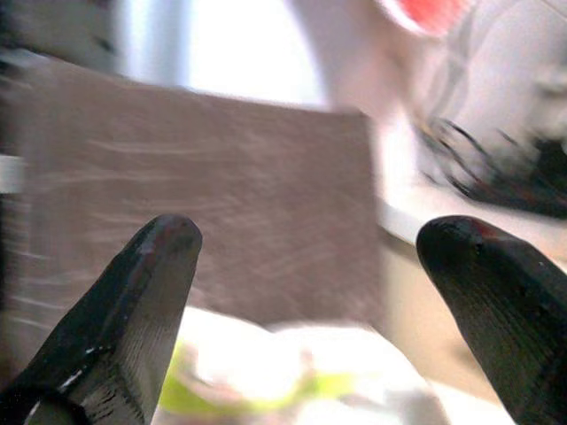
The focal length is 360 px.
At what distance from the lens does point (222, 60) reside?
32.8 cm

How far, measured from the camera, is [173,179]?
263 mm

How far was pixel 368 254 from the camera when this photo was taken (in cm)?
36.3

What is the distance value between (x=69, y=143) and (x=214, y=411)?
0.612ft

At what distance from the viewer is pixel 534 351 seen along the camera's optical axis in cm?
6.3

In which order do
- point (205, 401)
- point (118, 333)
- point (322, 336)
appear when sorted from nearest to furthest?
point (118, 333)
point (205, 401)
point (322, 336)

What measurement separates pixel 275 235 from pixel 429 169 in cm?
33.1

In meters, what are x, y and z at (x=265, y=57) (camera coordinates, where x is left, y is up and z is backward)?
(0.018, 0.146, -0.346)

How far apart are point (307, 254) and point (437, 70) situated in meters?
0.33

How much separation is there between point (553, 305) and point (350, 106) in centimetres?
38.5

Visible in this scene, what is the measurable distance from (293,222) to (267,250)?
1.43 inches

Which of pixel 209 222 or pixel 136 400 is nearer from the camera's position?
pixel 136 400

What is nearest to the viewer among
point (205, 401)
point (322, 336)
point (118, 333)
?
point (118, 333)

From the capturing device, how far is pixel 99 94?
244 mm

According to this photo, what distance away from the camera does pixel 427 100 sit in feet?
1.62

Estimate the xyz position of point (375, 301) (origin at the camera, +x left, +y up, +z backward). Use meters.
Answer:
(-0.093, -0.095, -0.363)

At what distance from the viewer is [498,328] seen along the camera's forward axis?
0.07 metres

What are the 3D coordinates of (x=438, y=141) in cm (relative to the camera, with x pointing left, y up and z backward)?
(-23.1, 10.0, -53.2)

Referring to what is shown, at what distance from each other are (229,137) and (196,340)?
159 millimetres

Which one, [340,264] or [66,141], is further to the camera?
[340,264]

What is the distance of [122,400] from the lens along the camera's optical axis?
0.202 ft

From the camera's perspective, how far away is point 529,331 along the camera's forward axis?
6.3 centimetres

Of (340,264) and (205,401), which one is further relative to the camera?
(340,264)
